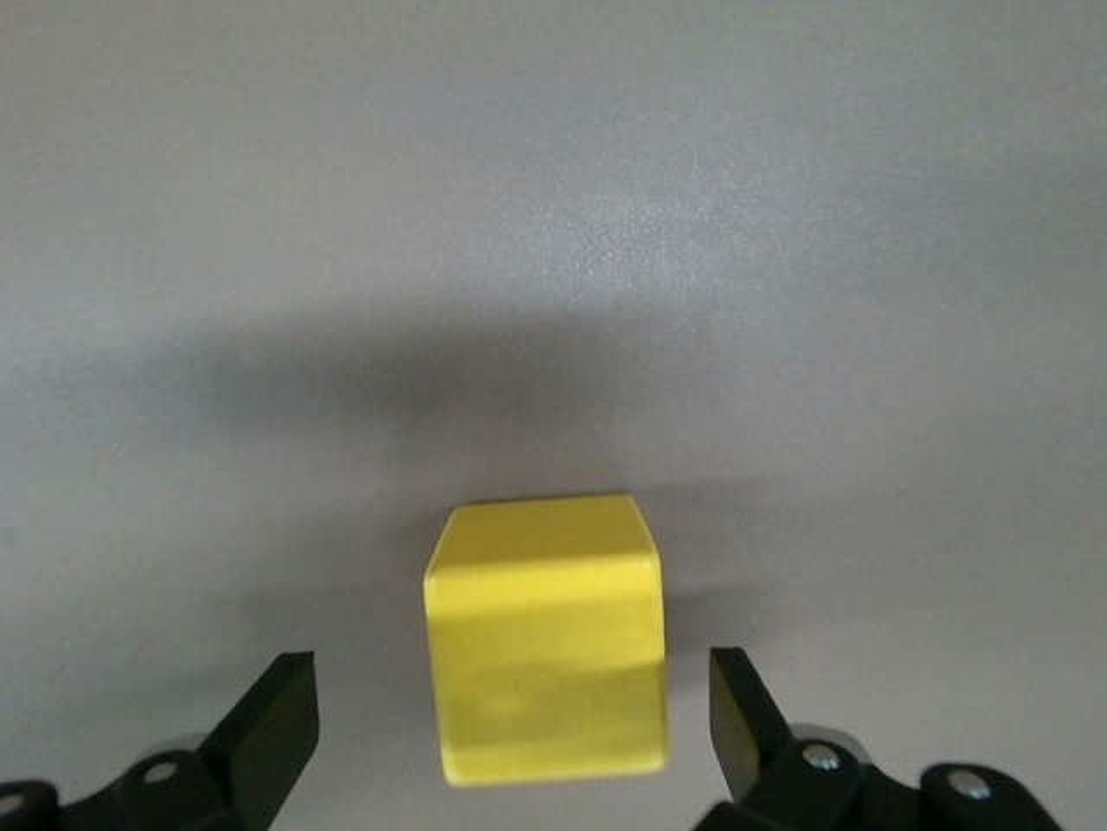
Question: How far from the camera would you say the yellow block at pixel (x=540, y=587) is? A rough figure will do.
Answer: roughly 14 centimeters

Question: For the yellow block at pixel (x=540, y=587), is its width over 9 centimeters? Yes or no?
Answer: no

